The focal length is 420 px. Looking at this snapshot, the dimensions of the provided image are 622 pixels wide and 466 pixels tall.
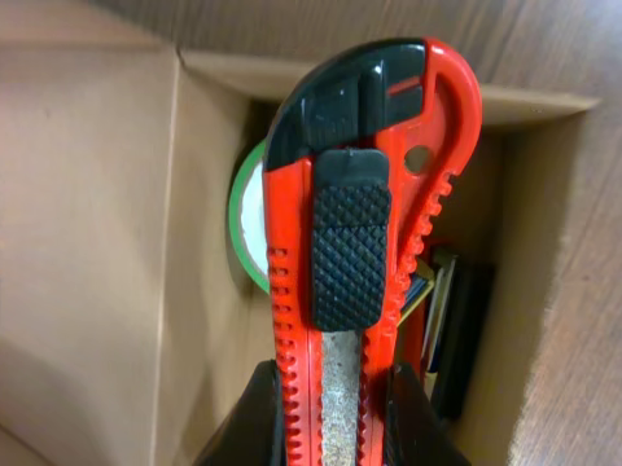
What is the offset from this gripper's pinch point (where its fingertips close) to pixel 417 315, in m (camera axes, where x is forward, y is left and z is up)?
(0.126, -0.052, -0.010)

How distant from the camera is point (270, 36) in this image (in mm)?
233

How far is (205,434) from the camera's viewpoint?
8.84 inches

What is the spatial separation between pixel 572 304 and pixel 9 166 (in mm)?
293

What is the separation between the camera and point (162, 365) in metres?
0.170

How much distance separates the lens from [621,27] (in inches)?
7.73

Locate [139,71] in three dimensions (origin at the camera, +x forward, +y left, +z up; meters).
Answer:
(0.160, 0.064, 0.060)

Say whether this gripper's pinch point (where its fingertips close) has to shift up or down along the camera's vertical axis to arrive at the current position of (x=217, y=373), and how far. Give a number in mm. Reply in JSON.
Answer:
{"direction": "down", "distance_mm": 41}

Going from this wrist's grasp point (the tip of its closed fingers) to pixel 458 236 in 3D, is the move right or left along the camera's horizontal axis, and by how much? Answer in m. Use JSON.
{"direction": "right", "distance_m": 0.076}

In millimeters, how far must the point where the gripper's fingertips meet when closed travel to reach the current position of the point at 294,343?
22

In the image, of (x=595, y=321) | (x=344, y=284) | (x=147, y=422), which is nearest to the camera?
(x=344, y=284)

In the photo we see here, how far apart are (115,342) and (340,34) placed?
0.609ft

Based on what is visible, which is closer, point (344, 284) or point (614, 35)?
point (344, 284)

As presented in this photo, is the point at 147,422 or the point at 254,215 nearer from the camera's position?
the point at 147,422

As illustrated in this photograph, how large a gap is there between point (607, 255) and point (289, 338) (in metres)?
0.212

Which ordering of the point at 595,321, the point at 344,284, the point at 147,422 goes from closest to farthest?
1. the point at 344,284
2. the point at 147,422
3. the point at 595,321

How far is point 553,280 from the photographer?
22.2 cm

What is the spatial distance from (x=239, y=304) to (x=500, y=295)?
0.468 feet

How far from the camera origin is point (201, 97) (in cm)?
17.1

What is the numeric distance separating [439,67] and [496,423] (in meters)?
0.167

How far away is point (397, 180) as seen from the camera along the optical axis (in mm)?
74

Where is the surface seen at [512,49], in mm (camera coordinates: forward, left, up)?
(208, -103, 94)

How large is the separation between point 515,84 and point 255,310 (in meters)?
0.193

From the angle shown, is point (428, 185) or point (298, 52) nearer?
point (428, 185)

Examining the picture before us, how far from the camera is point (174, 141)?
0.522 ft

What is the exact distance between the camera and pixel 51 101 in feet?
0.603

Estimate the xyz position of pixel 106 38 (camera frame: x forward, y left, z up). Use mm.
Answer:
(165, 78, 74)
